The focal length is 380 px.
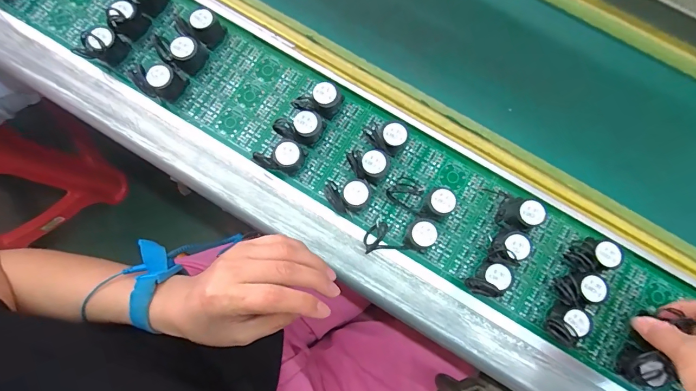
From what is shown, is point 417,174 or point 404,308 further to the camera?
point 417,174

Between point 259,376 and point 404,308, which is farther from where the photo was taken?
point 259,376

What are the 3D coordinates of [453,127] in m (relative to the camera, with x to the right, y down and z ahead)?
(0.097, -0.062, 0.350)

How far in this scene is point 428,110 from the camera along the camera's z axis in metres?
0.349

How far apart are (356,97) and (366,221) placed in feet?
0.392

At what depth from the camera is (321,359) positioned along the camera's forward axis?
1.544 ft

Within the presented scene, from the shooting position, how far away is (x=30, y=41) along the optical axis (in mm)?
367

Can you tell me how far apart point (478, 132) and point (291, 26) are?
8.00 inches

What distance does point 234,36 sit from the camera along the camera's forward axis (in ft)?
1.225

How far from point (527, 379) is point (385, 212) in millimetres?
179

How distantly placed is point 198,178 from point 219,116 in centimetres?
6.4

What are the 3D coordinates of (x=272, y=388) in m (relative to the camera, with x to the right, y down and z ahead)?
(-0.073, 0.186, 0.367)

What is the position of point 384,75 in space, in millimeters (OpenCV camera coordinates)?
(34, -112, 355)

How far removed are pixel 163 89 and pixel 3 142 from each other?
2.153ft

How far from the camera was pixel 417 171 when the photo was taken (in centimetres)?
35.3

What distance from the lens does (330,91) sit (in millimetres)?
337

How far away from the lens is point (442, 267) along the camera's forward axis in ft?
1.103

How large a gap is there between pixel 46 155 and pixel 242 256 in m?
0.822

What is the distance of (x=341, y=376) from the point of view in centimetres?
45.7

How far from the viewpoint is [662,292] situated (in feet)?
1.093

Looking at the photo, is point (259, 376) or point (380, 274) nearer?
point (380, 274)
